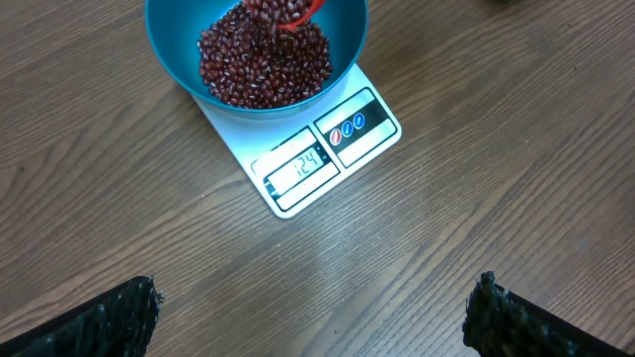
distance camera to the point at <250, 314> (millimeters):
305
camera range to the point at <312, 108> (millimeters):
320
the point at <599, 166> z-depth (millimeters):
356
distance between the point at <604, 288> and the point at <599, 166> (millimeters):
129
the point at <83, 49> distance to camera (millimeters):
339
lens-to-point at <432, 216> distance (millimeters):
333
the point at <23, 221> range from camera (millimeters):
304
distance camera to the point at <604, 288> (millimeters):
332
